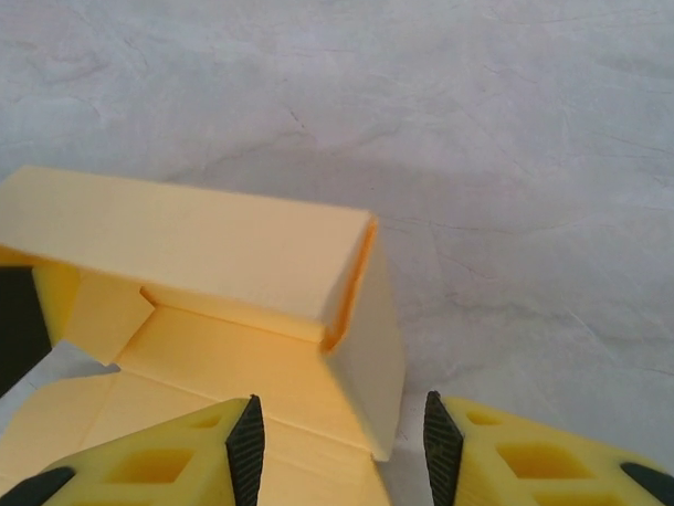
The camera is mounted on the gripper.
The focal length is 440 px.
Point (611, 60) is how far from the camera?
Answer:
roughly 0.239 metres
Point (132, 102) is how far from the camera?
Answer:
roughly 0.326 metres
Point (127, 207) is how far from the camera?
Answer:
roughly 0.141 metres
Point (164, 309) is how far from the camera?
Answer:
roughly 0.234 metres
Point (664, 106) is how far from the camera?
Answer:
roughly 0.220 metres
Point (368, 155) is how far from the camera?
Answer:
roughly 0.253 metres
